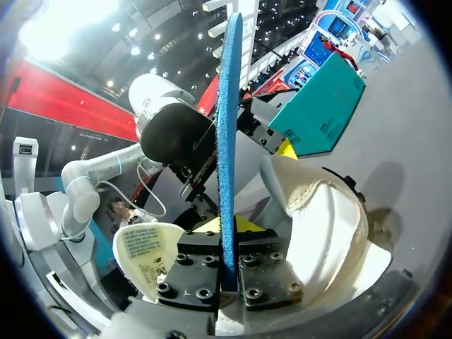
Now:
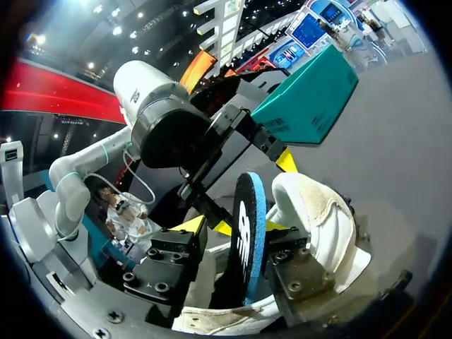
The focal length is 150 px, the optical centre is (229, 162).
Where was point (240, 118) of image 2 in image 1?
[239, 113]
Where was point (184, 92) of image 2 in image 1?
[192, 100]
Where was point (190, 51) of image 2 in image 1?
[207, 75]
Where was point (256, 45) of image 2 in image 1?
[271, 67]
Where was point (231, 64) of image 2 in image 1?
[247, 88]
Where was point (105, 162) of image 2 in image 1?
[118, 172]
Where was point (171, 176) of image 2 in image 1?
hidden
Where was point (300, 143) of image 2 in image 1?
[312, 153]
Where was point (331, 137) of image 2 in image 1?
[342, 143]
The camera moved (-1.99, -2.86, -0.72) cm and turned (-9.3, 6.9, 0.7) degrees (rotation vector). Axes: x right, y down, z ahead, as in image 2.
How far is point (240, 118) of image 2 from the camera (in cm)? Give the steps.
Same point in image 1: (239, 113)
Lens distortion: small
Corrected for the turn = (239, 113) rotated by (9.3, -6.9, -0.7) degrees = (220, 84)
Shift in y = 84 - 118 = -34 px
Pixels from centre = 84 - 162 = -78 px
Depth = (focal length * move down - pixels from centre * move ahead) / shift = (150 * (-2.86) - (-78) * (-0.72)) / (-34) = (-429 - 56.16) / (-34) = -485.16 / (-34) = 14.3 cm
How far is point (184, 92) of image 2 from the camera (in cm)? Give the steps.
Same point in image 1: (192, 100)
Lens distortion: too large to triangulate
Estimated depth ≈ 20.5 cm
